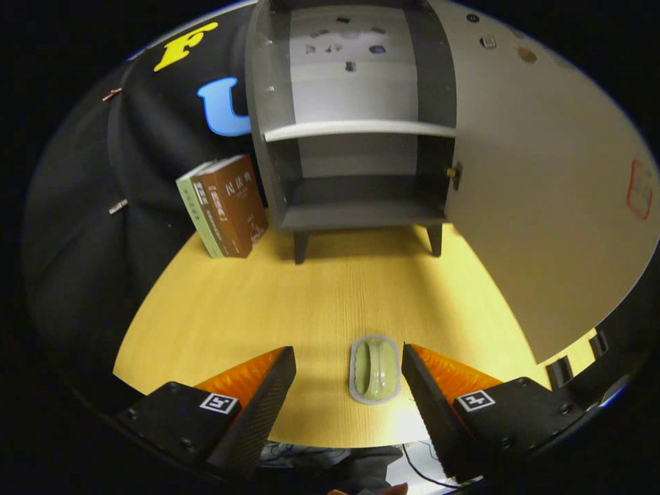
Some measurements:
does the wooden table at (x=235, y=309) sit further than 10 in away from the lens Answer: yes
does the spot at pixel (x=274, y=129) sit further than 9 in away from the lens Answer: yes
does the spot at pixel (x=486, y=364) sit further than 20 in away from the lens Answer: no
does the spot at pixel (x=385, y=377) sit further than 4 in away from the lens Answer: yes
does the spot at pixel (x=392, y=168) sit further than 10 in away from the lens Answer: yes
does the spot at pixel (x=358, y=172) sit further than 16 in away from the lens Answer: yes
